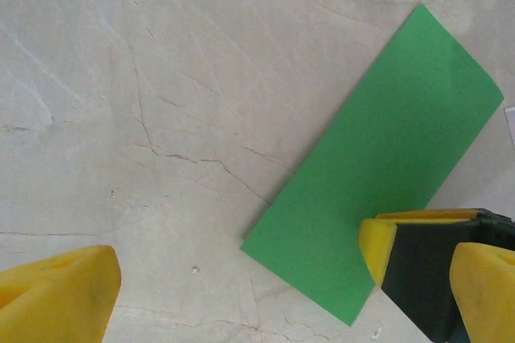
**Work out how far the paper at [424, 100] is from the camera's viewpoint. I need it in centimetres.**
Depth: 24.6 cm.

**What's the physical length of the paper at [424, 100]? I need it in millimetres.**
204 mm.

